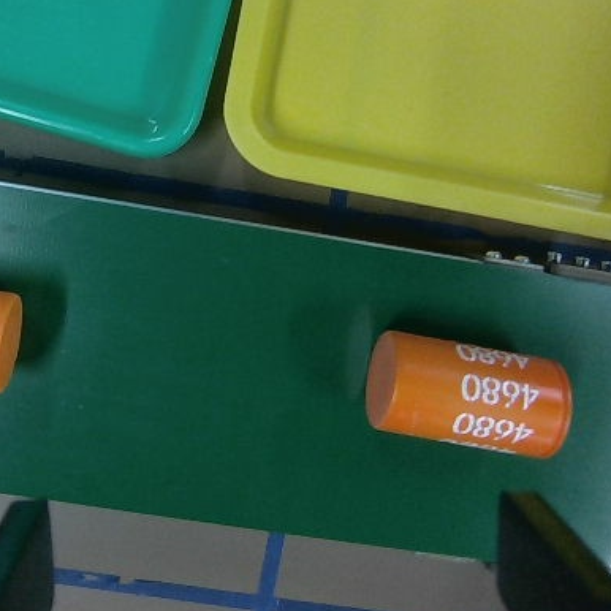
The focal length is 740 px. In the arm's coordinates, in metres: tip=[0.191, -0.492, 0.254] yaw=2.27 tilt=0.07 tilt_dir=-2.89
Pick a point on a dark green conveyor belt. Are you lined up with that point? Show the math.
Dark green conveyor belt: pixel (192, 369)
Spot straight below the gripper: (230, 345)
Gap right in the picture ≈ -0.019 m
Gap up in the picture ≈ -0.012 m
Picture right, in the arm's axes = (cos(yaw), sin(yaw)) = (cos(2.27), sin(2.27)) = (-0.644, 0.765)
Picture up, in the arm's axes = (-sin(yaw), cos(yaw)) = (-0.765, -0.644)
Move = gap right × picture right + gap up × picture up = -0.019 × (-0.644, 0.765) + (-0.012) × (-0.765, -0.644) = (0.021, -0.007) m
Goal = tip + move = (0.191, -0.492) + (0.021, -0.007) = (0.212, -0.499) m
Distance to move = √(0.021² + (-0.007)²) = 0.022 m
Lined up (within 0.02 m)? 0.022 ≥ 0.02, so no
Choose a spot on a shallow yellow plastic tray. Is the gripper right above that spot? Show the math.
Shallow yellow plastic tray: pixel (477, 40)
Spot straight below the gripper: (230, 345)
Gap right in the picture ≈ 0.143 m
Gap up in the picture ≈ 0.156 m
Picture right, in the arm's axes = (cos(yaw), sin(yaw)) = (cos(2.27), sin(2.27)) = (-0.644, 0.765)
Picture up, in the arm's axes = (-sin(yaw), cos(yaw)) = (-0.765, -0.644)
Move = gap right × picture right + gap up × picture up = 0.143 × (-0.644, 0.765) + 0.156 × (-0.765, -0.644) = (-0.211, 0.009) m
Goal = tip + move = (0.191, -0.492) + (-0.211, 0.009) = (-0.020, -0.483) m
Distance to move = √((-0.211)² + 0.009²) = 0.211 m
Lined up (within 0.02 m)? 0.211 ≥ 0.02, so no
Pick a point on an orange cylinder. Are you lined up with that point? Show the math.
Orange cylinder: pixel (442, 390)
Spot straight below the gripper: (230, 345)
Gap right in the picture ≈ 0.089 m
Gap up in the picture ≈ -0.015 m
Picture right, in the arm's axes = (cos(yaw), sin(yaw)) = (cos(2.27), sin(2.27)) = (-0.644, 0.765)
Picture up, in the arm's axes = (-sin(yaw), cos(yaw)) = (-0.765, -0.644)
Move = gap right × picture right + gap up × picture up = 0.089 × (-0.644, 0.765) + (-0.015) × (-0.765, -0.644) = (-0.046, 0.078) m
Goal = tip + move = (0.191, -0.492) + (-0.046, 0.078) = (0.145, -0.414) m
Distance to move = √((-0.046)² + 0.078²) = 0.091 m
Lined up (within 0.02 m)? 0.091 ≥ 0.02, so no
